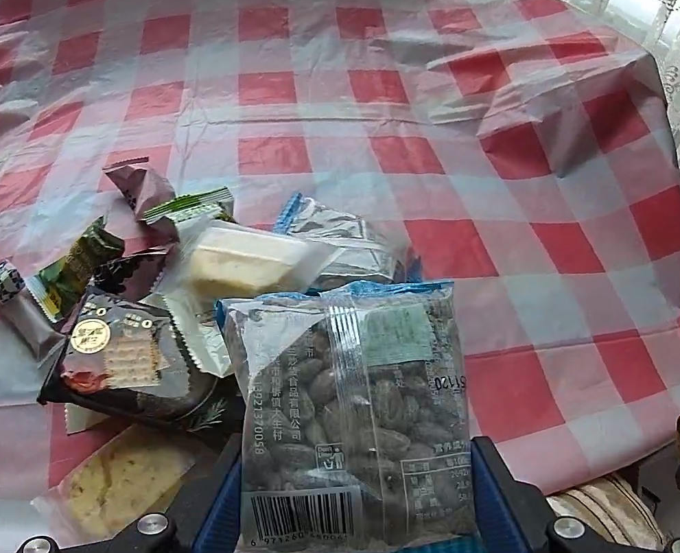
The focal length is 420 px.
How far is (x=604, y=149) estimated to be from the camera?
0.333 meters

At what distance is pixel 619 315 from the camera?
0.276 meters

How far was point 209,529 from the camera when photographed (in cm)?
7.2

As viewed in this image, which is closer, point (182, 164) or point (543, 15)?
point (182, 164)

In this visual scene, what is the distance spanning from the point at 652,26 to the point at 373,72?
2.459 ft

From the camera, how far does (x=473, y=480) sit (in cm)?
9.9

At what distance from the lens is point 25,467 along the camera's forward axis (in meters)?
0.156

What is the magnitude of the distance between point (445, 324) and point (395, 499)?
0.054m

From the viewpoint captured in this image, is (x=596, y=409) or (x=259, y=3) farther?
(x=259, y=3)

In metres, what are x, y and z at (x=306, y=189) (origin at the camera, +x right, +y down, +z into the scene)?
(-0.025, -0.065, 0.311)

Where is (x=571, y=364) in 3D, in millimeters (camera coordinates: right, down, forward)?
(151, 54, 241)

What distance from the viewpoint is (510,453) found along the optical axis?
196 millimetres

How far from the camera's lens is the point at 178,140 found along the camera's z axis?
33.7cm

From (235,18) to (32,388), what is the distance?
437mm

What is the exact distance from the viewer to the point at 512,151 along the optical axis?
0.374 m

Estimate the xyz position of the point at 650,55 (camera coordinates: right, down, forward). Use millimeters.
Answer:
(307, -240, 299)

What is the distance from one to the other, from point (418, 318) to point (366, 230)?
130 mm

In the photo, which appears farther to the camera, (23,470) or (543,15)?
(543,15)

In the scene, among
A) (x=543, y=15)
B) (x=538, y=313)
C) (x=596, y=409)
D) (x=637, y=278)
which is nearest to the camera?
(x=596, y=409)

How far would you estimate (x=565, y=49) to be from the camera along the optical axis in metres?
0.353

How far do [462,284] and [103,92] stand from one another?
41.1 cm

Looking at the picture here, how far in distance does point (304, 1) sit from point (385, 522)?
21.00 inches

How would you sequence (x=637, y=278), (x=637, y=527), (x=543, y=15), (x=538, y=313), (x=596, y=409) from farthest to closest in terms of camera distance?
(x=543, y=15)
(x=637, y=278)
(x=538, y=313)
(x=596, y=409)
(x=637, y=527)
